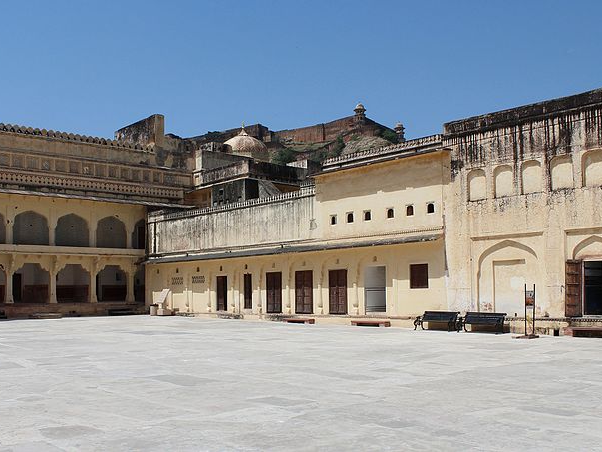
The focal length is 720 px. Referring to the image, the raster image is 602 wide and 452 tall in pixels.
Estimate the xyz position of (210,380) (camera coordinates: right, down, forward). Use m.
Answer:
(-1.35, 2.32, 10.70)

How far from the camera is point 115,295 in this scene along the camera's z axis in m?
38.4

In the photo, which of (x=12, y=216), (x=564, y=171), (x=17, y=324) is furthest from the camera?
(x=12, y=216)

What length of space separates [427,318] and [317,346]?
7270mm

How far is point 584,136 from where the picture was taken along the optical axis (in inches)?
815

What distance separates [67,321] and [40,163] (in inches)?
375

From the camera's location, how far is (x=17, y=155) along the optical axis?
1351 inches

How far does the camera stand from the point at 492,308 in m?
22.4

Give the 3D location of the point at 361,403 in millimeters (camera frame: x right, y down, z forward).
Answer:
(725, 2139, 8669)

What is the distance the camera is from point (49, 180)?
34839 millimetres

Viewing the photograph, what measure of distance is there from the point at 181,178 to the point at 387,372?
2997 centimetres

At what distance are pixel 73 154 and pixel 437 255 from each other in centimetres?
2086

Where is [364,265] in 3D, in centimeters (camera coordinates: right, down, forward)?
(233, 147, 2649)

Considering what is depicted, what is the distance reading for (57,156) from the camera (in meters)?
35.5

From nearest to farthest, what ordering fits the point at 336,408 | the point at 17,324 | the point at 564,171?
the point at 336,408, the point at 564,171, the point at 17,324

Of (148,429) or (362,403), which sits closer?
(148,429)

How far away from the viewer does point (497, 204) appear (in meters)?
22.6

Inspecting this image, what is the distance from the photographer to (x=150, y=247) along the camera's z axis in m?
37.0

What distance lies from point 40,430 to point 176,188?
33.3 metres

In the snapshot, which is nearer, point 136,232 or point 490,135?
point 490,135

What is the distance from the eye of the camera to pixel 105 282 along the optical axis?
38538 millimetres

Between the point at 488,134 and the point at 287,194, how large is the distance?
969 cm

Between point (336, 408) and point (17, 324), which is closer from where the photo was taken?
point (336, 408)
